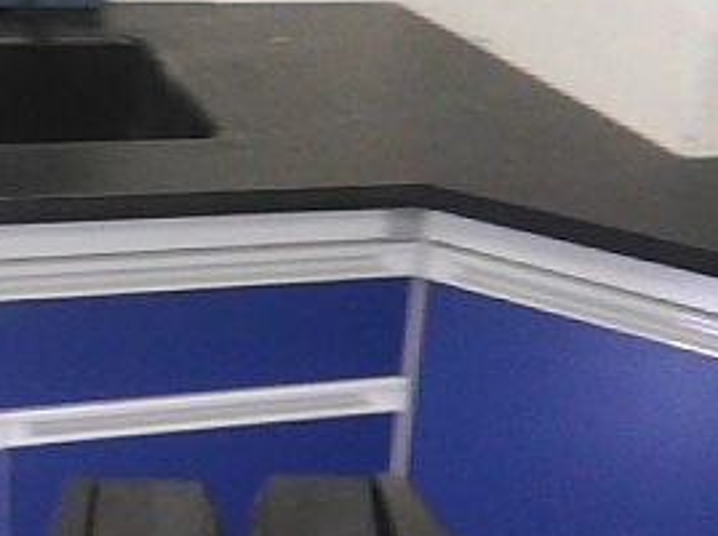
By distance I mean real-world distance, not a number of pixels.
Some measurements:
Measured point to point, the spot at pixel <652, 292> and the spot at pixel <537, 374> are 13 centimeters apart.
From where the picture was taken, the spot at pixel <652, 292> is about 112 centimeters away.
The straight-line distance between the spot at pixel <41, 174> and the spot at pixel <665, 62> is 63 centimeters.
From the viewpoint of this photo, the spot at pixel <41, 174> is 110 centimeters away.
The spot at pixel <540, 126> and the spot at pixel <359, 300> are 30 centimeters apart.
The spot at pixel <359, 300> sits 121 centimeters from the camera.
